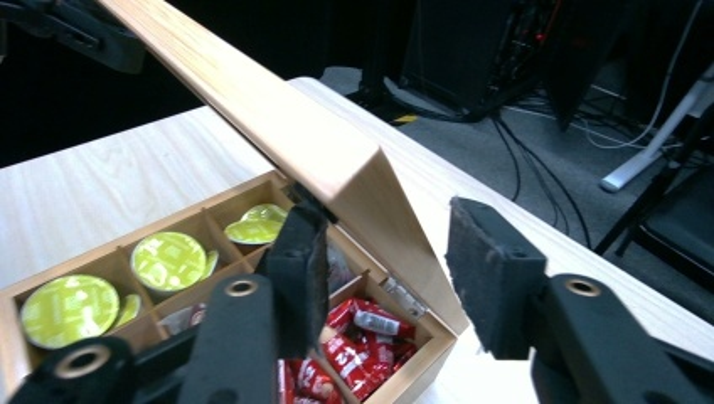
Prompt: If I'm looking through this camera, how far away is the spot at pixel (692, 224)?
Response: 30.2in

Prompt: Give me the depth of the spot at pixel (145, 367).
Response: 2.4in

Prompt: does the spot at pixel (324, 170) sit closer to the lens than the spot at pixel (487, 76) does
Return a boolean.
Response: true

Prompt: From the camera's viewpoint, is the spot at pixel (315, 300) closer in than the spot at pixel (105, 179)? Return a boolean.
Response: true

